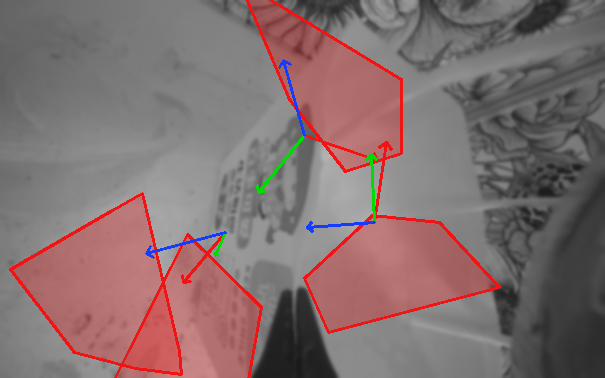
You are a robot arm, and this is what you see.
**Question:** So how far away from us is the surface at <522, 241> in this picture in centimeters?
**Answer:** 52.1

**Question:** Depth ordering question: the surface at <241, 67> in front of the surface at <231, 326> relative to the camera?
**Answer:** Nope

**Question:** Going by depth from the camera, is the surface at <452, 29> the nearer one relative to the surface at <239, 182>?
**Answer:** Nope

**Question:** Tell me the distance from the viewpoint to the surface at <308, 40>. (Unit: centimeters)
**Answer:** 46.1

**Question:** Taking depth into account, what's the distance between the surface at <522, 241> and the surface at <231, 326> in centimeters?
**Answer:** 70.7

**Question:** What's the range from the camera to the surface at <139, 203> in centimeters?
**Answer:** 27.0

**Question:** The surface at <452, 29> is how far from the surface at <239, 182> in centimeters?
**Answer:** 51.0

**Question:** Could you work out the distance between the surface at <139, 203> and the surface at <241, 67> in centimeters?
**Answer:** 26.9

